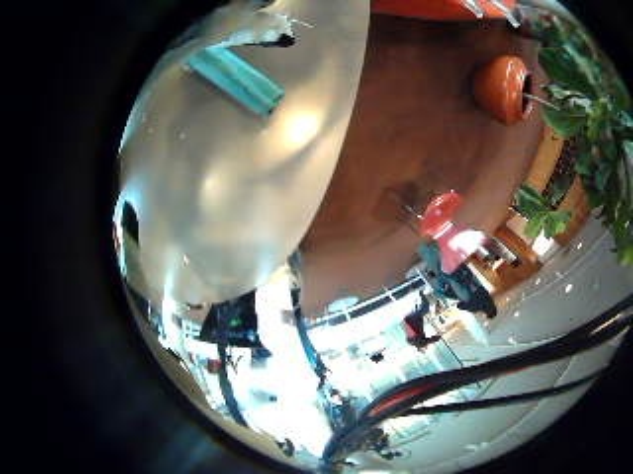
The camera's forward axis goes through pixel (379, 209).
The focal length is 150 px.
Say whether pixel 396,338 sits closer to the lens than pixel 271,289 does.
Nope
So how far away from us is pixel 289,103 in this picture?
12.2 centimeters
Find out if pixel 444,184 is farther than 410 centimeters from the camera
Nope
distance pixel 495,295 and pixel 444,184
693.3 centimeters
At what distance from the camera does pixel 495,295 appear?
497.8 centimeters
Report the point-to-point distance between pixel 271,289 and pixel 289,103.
38.9 centimeters
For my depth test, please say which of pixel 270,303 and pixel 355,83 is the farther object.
Pixel 270,303
